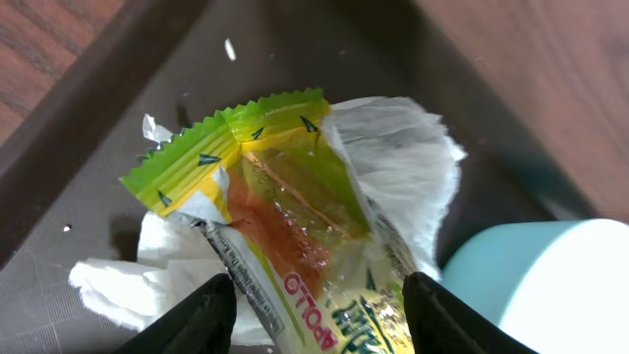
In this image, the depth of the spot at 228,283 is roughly 93 mm.
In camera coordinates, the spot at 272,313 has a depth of 92 mm.
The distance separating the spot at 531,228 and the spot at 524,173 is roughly 55 mm.
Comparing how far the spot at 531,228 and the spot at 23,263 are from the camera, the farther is the spot at 531,228.
